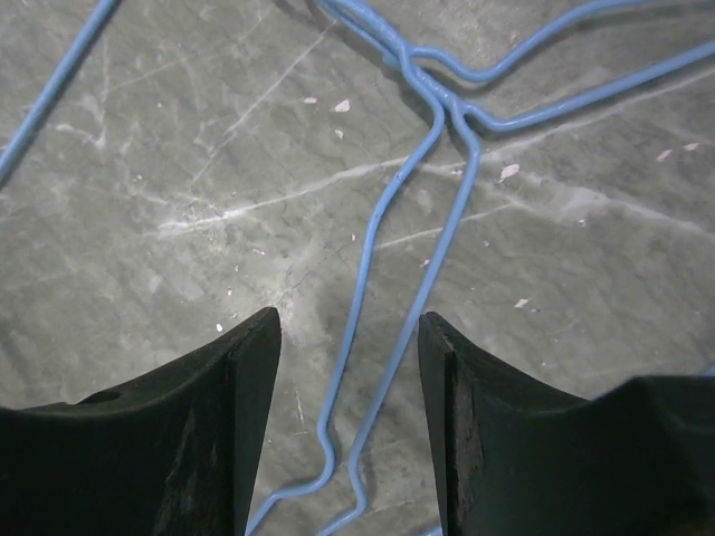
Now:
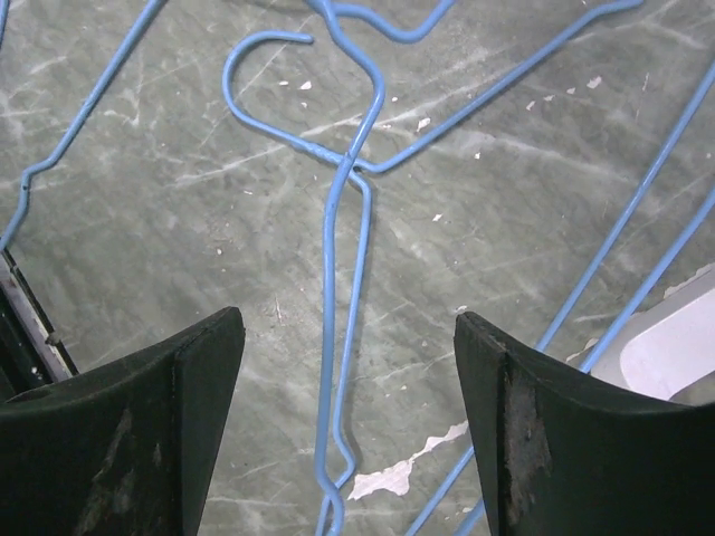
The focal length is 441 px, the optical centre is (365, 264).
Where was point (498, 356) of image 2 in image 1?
on the gripper
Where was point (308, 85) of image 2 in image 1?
[346, 105]
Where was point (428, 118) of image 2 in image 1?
[516, 165]
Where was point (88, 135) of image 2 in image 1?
[35, 157]
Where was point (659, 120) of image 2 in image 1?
out of view
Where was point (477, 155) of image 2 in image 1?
[583, 222]
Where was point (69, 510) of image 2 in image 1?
on the gripper
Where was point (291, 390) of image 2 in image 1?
[315, 511]
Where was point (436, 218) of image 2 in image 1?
[520, 303]
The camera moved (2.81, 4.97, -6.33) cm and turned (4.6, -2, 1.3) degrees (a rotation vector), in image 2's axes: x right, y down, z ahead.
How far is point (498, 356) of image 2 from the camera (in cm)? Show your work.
Match in image 1: it moves with the camera, so can't triangulate
Depth by eye ~ 10.6 cm
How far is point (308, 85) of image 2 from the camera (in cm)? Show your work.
Match in image 1: (346, 105)
Lens distortion: small
With the camera's turn undone = (346, 105) rotated by (-4.6, 2, -1.3) degrees = (359, 144)
Disparity in y = 144 - 85 = 59 px
Pixels from centre = 144 - 264 = -120 px
Depth = (focal length * move down - pixels from centre * move ahead) / disparity = (441 * 4.97 - (-120) * (-6.33)) / 59 = (2191.77 - 759.6) / 59 = 1432.17 / 59 = 24.3 cm
